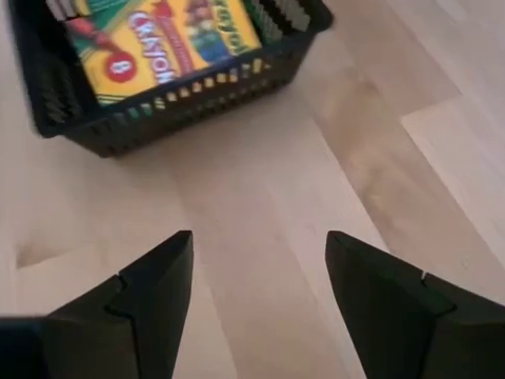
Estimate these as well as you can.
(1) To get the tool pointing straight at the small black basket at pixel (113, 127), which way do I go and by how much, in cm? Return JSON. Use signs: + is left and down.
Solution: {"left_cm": 7.1, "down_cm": -2.3}
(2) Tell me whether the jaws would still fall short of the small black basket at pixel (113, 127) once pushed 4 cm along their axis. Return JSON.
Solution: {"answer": true}
